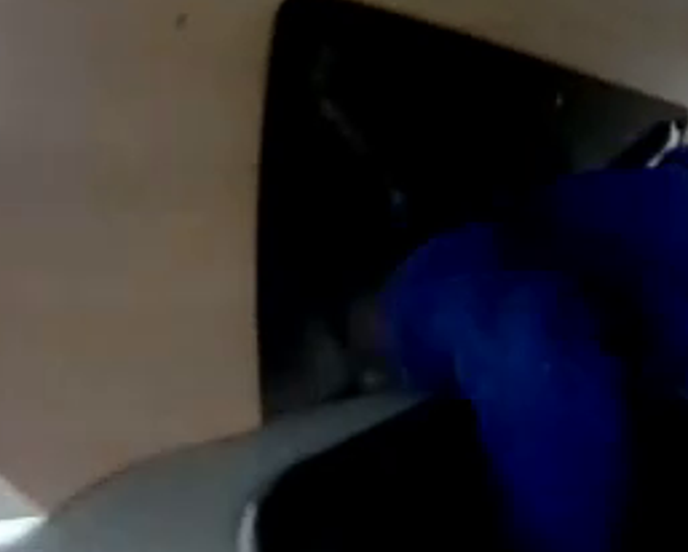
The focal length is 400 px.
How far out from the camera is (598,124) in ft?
0.478

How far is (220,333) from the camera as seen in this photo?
0.519ft

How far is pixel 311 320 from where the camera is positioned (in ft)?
0.534

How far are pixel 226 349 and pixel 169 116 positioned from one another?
0.279 ft

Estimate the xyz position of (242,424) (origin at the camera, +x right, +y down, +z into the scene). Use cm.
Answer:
(-4.5, 6.3, 18.7)

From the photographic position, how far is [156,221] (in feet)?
0.422

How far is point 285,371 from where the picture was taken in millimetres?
174

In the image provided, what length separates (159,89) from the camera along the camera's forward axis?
0.106 metres

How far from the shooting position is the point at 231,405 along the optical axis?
18.0 cm

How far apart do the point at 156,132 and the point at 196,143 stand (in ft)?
0.037

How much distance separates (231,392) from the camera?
0.576ft

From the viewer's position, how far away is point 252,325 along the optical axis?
0.159m

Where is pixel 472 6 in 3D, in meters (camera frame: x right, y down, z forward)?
(0.035, -0.086, 0.107)

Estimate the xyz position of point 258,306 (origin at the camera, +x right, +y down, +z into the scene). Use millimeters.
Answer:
(-30, 11, 155)
